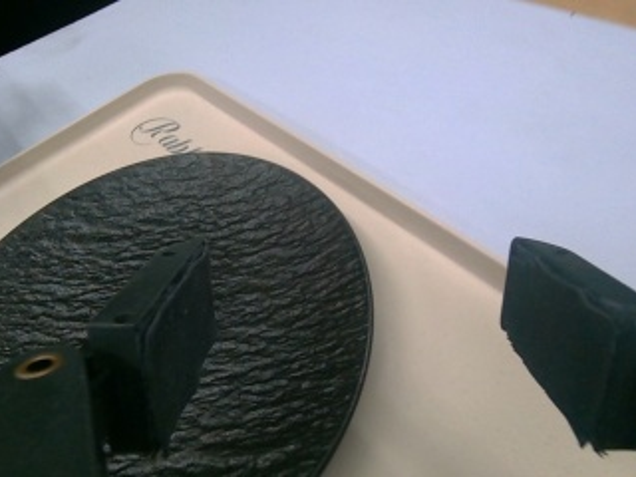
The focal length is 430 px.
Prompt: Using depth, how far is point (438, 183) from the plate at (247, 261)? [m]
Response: ~0.114 meters

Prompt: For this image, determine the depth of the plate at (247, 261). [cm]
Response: ~21.2 centimeters

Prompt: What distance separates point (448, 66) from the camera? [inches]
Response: ~12.0 inches

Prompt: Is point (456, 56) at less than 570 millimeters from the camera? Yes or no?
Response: yes

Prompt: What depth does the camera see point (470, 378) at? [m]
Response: ~0.173 meters

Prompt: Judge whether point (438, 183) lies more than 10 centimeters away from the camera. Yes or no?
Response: yes

